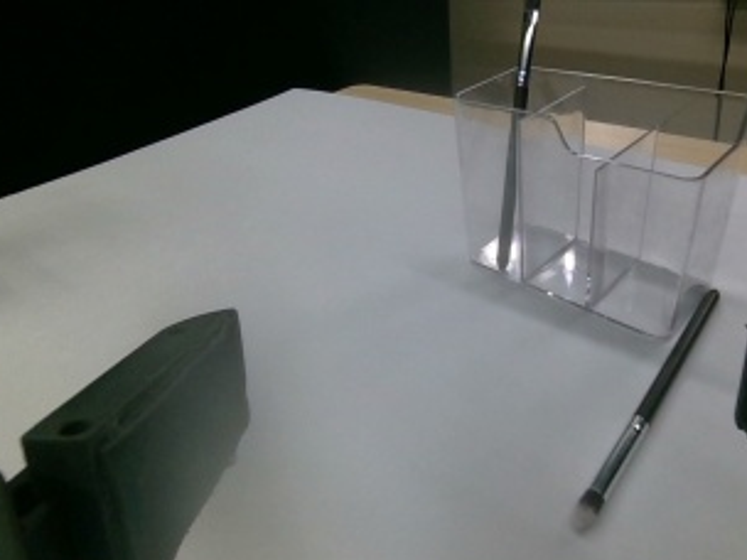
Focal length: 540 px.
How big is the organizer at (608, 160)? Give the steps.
Real size ~ 13.0 cm
Edge pixels: (462, 183), (725, 218)
Size in pixels = sqrt((725 - 462)**2 + (218 - 183)**2) = 265 px
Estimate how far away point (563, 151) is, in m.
0.235
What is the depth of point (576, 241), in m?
0.258
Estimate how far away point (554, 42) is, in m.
1.498
